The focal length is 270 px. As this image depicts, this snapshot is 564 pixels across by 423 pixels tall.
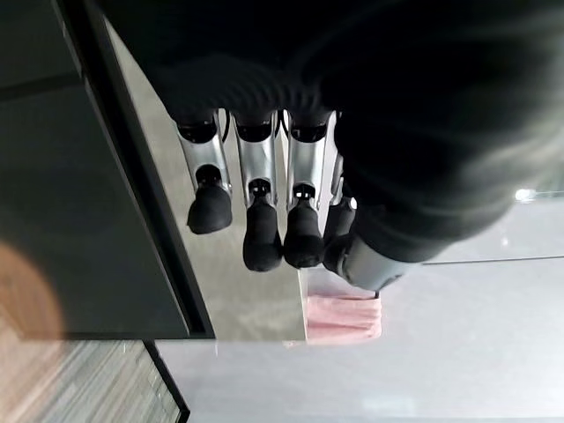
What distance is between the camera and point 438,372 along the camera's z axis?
110.9 cm

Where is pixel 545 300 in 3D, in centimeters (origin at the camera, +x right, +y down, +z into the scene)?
(89.9, 25.8, 95.9)

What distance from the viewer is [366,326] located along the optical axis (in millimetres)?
1019

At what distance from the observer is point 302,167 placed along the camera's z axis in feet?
0.425

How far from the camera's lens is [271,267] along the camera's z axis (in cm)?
12.6

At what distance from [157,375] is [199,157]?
134.2 cm

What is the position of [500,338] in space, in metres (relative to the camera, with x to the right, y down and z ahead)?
(0.794, 0.417, 1.030)

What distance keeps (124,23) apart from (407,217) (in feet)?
0.266

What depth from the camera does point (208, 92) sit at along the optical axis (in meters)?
0.074

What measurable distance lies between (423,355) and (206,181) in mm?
1214

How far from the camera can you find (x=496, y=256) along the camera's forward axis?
914mm

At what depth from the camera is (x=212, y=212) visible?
12.2 centimetres

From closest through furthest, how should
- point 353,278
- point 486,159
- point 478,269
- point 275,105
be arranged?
point 486,159 → point 275,105 → point 353,278 → point 478,269

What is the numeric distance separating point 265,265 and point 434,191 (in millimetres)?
79

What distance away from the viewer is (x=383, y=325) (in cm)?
101.6

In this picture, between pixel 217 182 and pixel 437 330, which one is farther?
pixel 437 330

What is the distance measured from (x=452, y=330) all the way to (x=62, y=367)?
1303 mm

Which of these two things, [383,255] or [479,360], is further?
[479,360]

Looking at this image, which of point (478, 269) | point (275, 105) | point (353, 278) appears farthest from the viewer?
point (478, 269)

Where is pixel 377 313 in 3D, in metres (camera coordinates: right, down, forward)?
(0.323, 0.311, 0.995)

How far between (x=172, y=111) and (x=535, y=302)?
129.3 centimetres

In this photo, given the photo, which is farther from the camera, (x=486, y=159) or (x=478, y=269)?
(x=478, y=269)

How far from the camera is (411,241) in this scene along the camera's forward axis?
0.076 metres
